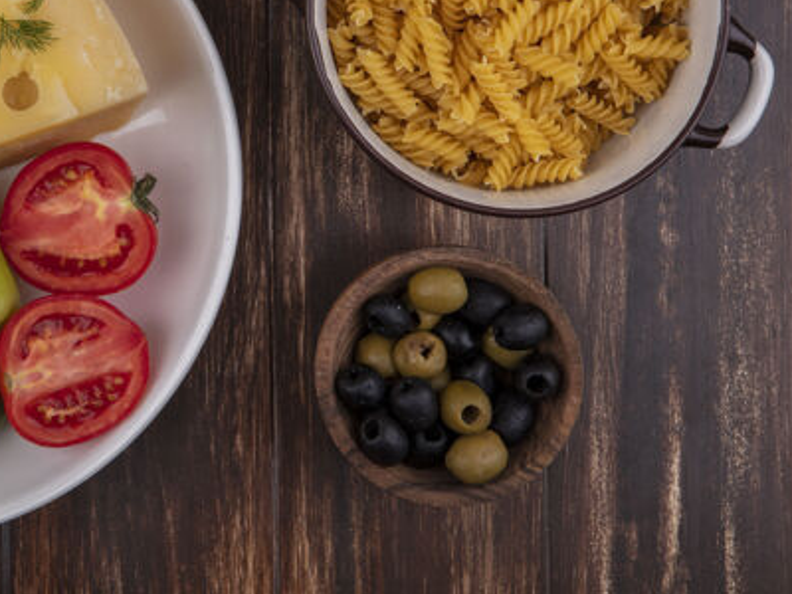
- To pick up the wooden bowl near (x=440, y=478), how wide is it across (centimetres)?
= 10.7
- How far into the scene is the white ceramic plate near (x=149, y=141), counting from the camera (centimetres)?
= 71.3
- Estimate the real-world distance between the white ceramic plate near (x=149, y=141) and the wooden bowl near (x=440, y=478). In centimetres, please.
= 18.0
